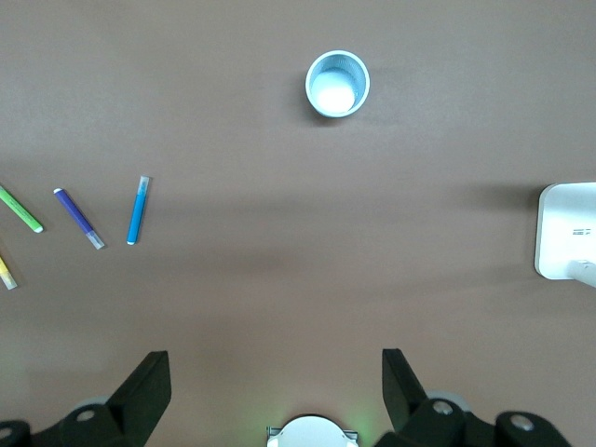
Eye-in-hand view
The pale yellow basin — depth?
I'd need a view that shows the pale yellow basin, and this one doesn't.
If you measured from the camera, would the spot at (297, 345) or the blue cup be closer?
The blue cup.
